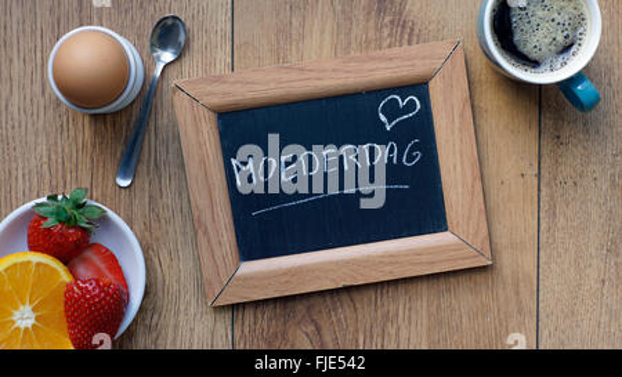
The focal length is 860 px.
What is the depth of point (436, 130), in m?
0.585
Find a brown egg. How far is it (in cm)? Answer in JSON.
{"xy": [90, 69], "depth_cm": 53.5}
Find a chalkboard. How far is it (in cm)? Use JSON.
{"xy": [333, 173], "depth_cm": 59.0}
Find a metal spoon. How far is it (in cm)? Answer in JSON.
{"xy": [162, 55], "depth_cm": 58.9}
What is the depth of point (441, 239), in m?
0.586
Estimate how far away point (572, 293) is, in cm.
60.1
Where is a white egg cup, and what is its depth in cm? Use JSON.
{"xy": [130, 82], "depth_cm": 56.4}
